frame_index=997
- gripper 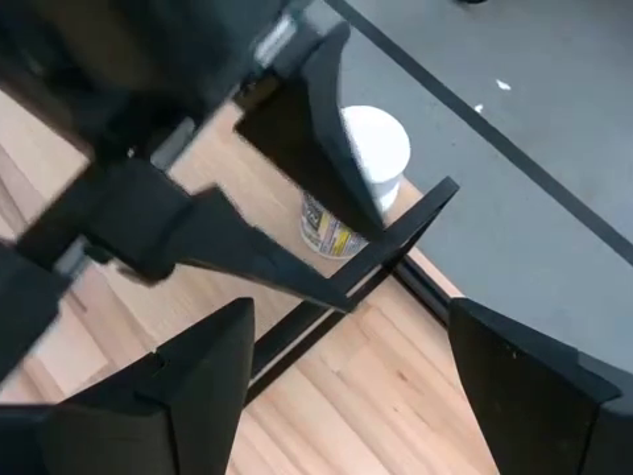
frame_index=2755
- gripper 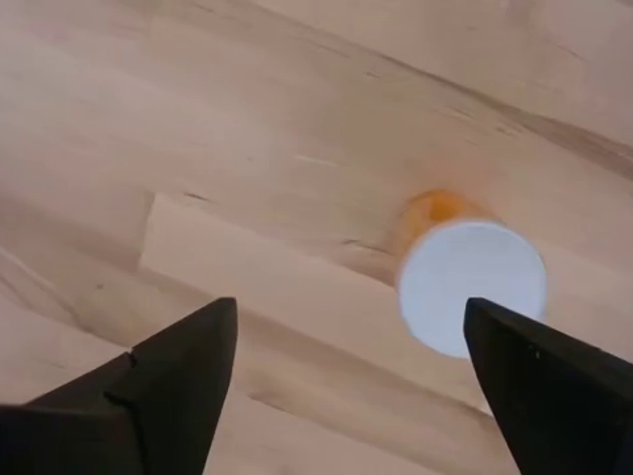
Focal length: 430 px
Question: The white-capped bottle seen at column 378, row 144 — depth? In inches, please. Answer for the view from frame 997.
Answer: About 8.1 inches.

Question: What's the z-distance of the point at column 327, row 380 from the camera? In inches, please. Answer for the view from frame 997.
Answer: About 15.4 inches.

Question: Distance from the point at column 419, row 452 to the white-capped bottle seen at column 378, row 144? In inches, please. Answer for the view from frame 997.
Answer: About 11.7 inches.

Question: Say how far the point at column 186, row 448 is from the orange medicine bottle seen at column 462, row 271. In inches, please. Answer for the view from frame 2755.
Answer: About 3.4 inches.

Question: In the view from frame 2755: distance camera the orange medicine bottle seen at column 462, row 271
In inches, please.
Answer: About 4.9 inches.

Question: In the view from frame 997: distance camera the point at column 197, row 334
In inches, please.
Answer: About 3.3 inches.

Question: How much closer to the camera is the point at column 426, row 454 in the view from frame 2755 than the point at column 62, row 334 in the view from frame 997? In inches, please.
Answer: 5.9 inches.

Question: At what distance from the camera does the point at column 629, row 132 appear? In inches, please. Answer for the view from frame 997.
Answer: About 65.9 inches.

